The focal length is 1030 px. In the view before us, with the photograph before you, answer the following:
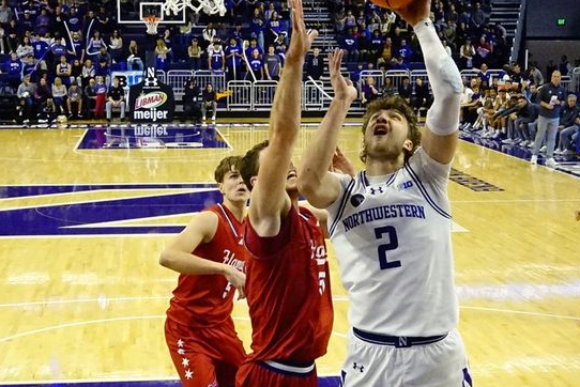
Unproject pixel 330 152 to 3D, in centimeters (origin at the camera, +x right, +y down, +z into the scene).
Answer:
(15, -15, 380)

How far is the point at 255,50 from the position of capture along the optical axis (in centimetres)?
2878

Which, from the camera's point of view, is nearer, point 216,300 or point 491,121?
point 216,300

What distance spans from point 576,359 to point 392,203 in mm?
4183

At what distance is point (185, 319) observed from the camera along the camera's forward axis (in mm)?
5044

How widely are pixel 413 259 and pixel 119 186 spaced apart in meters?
12.6

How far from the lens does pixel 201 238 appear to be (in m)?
4.87

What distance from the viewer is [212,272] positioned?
467cm

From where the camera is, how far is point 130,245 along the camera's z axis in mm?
11828

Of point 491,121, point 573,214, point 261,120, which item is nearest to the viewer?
point 573,214

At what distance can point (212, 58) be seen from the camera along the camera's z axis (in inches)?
1137

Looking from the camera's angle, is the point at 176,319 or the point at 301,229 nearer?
the point at 301,229

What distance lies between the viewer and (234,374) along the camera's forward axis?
16.6 feet

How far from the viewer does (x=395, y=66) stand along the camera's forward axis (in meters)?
29.5

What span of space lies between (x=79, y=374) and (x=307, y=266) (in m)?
3.71

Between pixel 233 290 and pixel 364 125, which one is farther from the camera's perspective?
pixel 233 290

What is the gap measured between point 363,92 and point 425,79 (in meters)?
1.74

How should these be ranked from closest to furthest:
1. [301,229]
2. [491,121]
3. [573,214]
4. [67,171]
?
1. [301,229]
2. [573,214]
3. [67,171]
4. [491,121]

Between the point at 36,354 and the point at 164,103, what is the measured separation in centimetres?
2033

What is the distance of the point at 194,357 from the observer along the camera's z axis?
4903 millimetres

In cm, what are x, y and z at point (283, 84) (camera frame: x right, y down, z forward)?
(-2, -36, 339)

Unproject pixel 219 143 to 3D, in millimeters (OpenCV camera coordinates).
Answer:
(-1506, -1071, 22235)

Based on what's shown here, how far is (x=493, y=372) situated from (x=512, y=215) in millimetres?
6740
